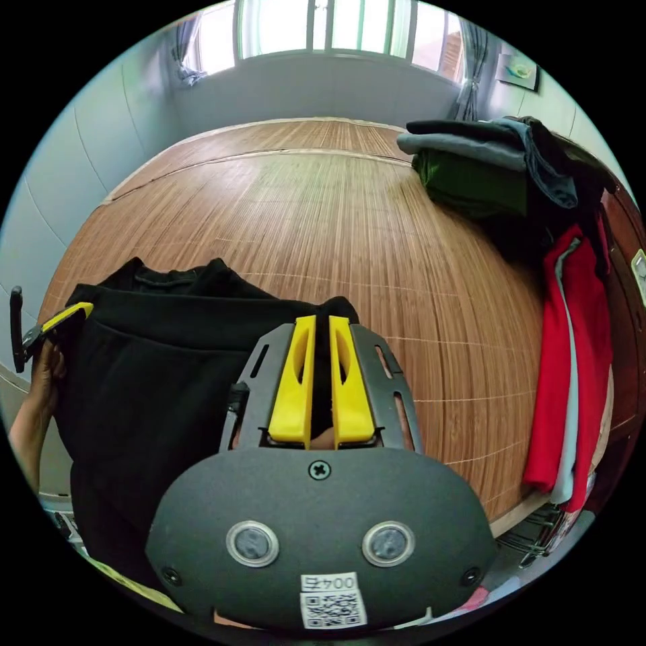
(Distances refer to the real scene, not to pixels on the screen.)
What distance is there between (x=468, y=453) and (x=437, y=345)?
0.466 ft

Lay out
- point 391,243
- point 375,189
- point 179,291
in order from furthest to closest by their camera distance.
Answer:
point 375,189
point 391,243
point 179,291

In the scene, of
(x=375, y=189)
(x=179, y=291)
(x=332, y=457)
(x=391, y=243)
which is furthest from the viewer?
(x=375, y=189)

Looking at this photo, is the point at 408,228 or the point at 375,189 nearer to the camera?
the point at 408,228

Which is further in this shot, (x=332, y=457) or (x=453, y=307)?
(x=453, y=307)

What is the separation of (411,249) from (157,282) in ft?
1.358

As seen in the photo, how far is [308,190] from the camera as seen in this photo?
1.092 ft

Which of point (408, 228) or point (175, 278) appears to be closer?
point (175, 278)

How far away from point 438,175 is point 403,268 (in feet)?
0.988

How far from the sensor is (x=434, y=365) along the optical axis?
0.198 m

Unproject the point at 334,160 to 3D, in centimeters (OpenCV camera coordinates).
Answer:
(3.7, -47.5, 40.7)

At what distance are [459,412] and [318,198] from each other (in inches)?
16.54

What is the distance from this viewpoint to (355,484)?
0.041 metres

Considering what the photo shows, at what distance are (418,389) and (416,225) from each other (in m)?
0.292

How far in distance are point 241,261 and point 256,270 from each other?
0.033 meters

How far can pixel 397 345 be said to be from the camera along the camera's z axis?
0.209 meters

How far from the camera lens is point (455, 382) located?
18.8 centimetres

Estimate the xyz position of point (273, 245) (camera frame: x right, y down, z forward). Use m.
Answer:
(-0.073, -0.128, 0.267)

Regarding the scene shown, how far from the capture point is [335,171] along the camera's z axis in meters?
0.375

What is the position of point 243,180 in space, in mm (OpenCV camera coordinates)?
(-191, -366, 359)

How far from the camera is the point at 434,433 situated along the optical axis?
6.56 inches

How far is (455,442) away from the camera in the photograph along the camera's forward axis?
159 millimetres

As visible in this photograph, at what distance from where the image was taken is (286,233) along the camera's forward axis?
0.277 meters
